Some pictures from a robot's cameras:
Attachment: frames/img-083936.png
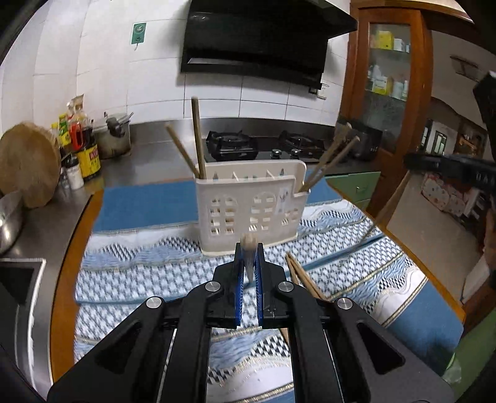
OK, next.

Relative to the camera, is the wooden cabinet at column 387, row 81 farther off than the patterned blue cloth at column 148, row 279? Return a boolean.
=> True
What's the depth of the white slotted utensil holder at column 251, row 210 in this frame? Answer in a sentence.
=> The camera is separated from the white slotted utensil holder at column 251, row 210 by 29.3 cm.
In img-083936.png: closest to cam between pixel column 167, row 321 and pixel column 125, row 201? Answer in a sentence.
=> Pixel column 167, row 321 and pixel column 125, row 201 differ in depth, and the closer of them is pixel column 167, row 321.
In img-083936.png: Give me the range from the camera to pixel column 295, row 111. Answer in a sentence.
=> The distance between the lens and pixel column 295, row 111 is 119.9 cm.
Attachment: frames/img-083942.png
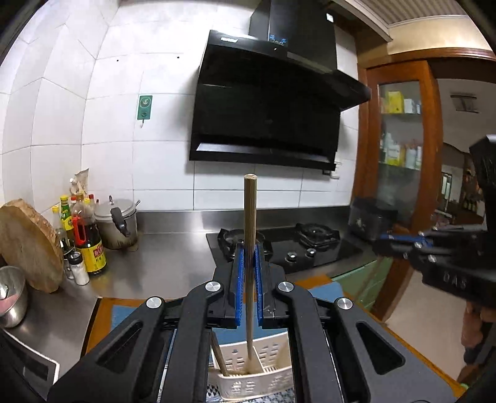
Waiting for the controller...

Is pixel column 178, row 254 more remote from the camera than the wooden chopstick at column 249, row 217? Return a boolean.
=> True
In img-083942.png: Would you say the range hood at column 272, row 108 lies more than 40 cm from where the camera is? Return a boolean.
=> True
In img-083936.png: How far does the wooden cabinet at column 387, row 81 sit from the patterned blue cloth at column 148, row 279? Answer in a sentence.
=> The segment joining the patterned blue cloth at column 148, row 279 and the wooden cabinet at column 387, row 81 has a length of 165.0 cm.
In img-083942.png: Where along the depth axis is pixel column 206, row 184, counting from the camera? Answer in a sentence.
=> Pixel column 206, row 184 sits 99.2 cm from the camera.
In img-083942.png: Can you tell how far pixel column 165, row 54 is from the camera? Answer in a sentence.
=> The z-distance from the camera to pixel column 165, row 54 is 71.9 cm.
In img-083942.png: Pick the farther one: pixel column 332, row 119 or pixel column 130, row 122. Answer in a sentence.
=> Of the two, pixel column 332, row 119 and pixel column 130, row 122, the farther is pixel column 332, row 119.
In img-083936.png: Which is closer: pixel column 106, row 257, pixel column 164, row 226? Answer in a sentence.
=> In the depth comparison of pixel column 106, row 257 and pixel column 164, row 226, the closer one is pixel column 106, row 257.
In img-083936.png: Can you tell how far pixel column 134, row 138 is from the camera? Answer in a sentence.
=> The distance from the camera to pixel column 134, row 138 comes out to 87.4 cm.
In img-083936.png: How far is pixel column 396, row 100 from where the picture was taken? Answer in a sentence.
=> Pixel column 396, row 100 sits 89.5 cm from the camera.
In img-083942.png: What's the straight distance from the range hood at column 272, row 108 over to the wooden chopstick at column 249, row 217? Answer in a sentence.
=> The direct distance between the range hood at column 272, row 108 and the wooden chopstick at column 249, row 217 works out to 94.8 cm.
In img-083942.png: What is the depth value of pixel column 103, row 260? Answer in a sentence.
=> The estimated depth of pixel column 103, row 260 from the camera is 53.8 cm.
